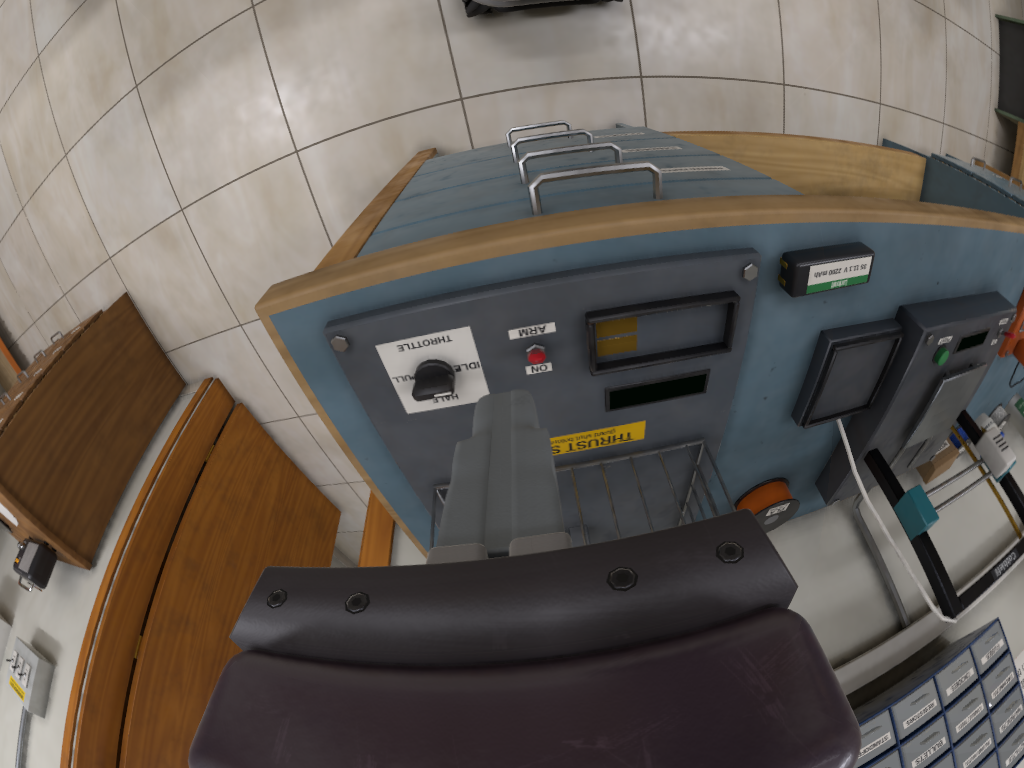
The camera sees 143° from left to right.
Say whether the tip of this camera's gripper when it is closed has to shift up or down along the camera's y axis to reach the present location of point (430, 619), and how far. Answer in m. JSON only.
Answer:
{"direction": "down", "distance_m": 0.021}

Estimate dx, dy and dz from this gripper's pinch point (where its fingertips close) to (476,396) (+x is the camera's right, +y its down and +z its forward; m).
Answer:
(-0.028, -0.005, 0.182)

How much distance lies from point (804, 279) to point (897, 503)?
349 mm

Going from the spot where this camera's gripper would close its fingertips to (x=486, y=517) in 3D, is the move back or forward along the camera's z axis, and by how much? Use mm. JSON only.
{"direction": "back", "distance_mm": 64}

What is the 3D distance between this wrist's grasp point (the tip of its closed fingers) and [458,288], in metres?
0.162

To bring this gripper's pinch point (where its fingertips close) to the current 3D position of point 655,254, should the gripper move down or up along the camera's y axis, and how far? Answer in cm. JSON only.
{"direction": "up", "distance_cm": 10.9}

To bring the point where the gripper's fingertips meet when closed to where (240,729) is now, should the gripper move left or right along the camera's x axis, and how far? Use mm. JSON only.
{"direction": "left", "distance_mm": 38}

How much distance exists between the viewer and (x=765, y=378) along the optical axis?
0.364 m

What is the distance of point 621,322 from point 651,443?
15.4cm

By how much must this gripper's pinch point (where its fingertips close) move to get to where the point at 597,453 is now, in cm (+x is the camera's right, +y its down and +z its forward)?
(8.5, 5.3, 24.2)

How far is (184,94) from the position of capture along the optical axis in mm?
706

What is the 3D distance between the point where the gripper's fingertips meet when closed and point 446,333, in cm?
15.6

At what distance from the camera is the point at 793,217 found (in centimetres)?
25.2

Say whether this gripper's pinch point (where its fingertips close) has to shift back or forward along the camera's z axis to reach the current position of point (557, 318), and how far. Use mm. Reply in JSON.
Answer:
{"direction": "forward", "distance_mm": 137}

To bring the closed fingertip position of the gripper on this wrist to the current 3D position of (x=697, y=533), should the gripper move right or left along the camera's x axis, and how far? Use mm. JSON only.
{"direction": "right", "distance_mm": 31}

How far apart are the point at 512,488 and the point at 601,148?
1.532 ft

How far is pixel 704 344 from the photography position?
312 millimetres

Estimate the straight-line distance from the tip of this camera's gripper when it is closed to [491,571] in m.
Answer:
0.092

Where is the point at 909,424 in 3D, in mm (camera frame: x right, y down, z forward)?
(549, 56, 374)

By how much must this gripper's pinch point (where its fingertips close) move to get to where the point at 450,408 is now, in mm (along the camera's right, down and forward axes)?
(-51, 5, 190)
